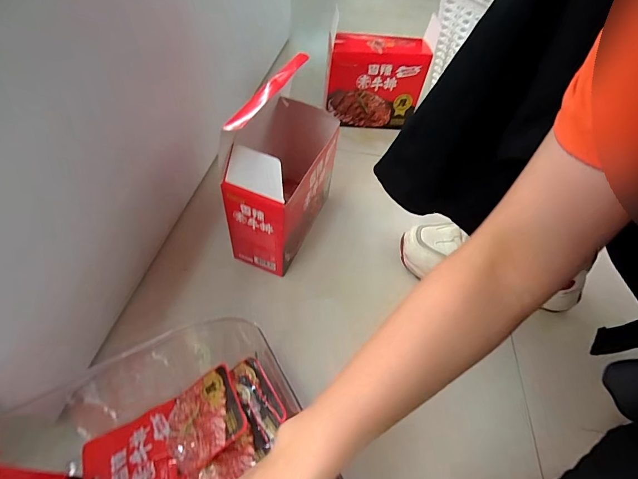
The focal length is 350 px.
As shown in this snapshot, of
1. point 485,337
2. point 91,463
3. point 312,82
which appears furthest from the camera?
point 312,82

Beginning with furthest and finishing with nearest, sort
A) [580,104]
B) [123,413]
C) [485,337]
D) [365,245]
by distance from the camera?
[365,245], [123,413], [485,337], [580,104]

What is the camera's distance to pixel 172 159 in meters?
0.698

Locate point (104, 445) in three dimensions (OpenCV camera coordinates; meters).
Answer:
(-0.203, 0.195, 0.330)

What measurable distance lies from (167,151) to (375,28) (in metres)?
0.972

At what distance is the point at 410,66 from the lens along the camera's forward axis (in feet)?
2.038

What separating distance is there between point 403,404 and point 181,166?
64.5 centimetres

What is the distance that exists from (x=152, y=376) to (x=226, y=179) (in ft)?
0.736

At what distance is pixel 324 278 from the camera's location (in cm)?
54.0

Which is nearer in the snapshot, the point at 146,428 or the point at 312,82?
the point at 146,428

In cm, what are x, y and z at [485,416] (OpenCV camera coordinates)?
(19.6, 20.8, 41.1)

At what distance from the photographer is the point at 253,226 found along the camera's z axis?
0.427 m

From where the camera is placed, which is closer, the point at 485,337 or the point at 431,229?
the point at 485,337

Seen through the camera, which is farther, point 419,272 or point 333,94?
point 333,94

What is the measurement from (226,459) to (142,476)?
2.79 inches

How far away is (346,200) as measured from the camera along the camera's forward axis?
601mm

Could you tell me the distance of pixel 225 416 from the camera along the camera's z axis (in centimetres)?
32.4

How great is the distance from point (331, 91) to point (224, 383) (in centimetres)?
53.1

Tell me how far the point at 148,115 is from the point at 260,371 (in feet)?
1.675

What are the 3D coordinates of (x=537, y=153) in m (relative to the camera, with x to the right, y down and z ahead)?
(0.151, -0.059, 0.241)

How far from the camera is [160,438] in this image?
32.4cm

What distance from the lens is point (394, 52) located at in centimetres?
60.8

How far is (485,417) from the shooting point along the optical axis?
410mm
